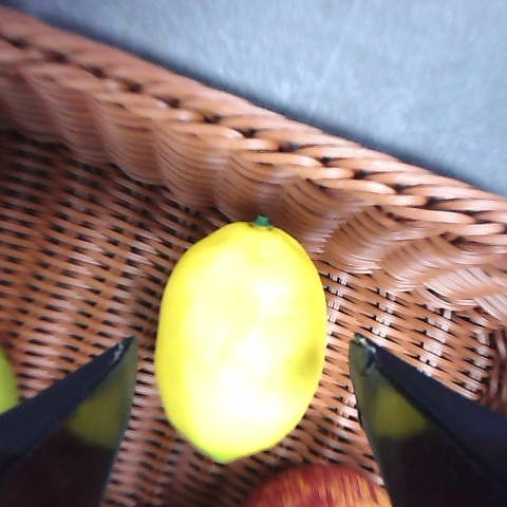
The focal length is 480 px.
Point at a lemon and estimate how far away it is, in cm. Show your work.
Pixel: (239, 340)
Endpoints: (227, 461), (256, 220)
Span in the image = √((256 − 227)² + (461 − 220)²) = 243 px
True span ≈ 7.7 cm
Distance = focal length × true span ÷ span in the image = 480 × 7.7 ÷ 243 = 15.2 cm
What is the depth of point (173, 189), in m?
0.183
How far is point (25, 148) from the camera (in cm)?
19.2
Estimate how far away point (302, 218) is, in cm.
16.7
